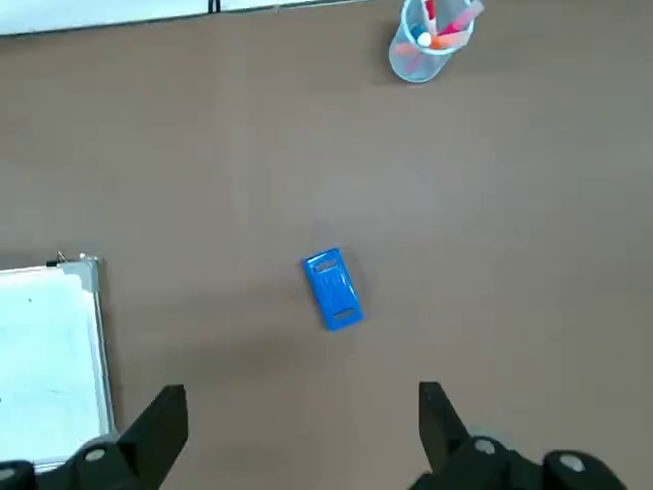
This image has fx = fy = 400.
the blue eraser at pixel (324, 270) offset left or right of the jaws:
0.3 centimeters right
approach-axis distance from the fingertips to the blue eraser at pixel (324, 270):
38.5 centimeters
